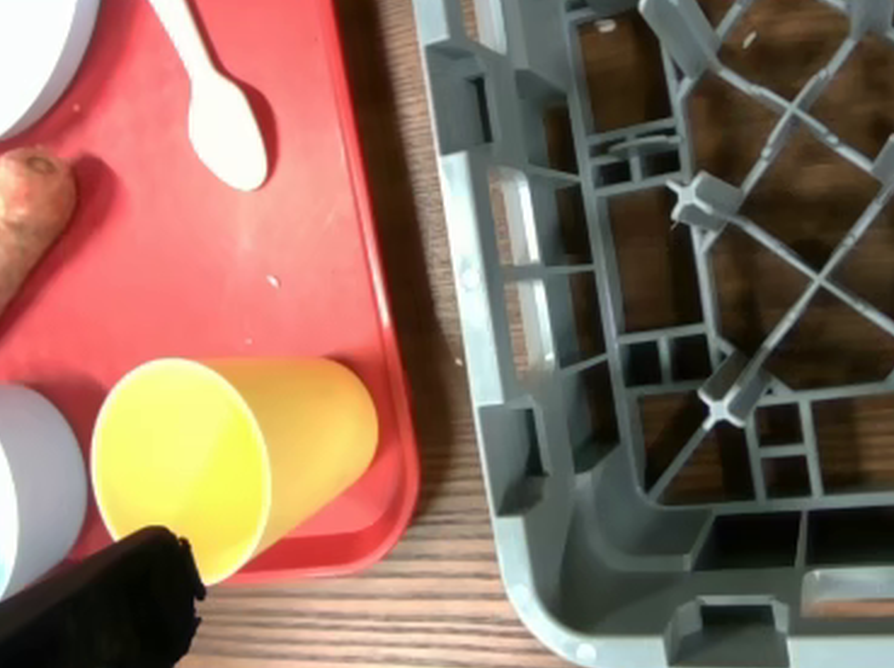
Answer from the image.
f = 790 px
> Estimate the distance between the fingertips and the spoon. Measure in cm.
approximately 30.5 cm
> does the yellow cup fall within 43 cm of gripper tips
(Y/N)
Y
